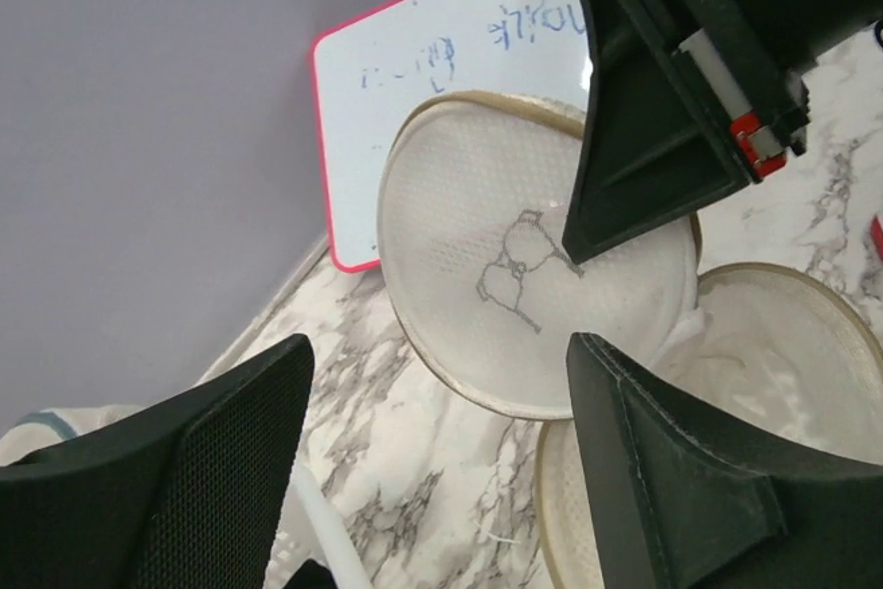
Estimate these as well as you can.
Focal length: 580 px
Q: how far are the fingertips from the small dark bra drawing located at (527, 252) (millimetres)? Answer in JSON.
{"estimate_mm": 116}
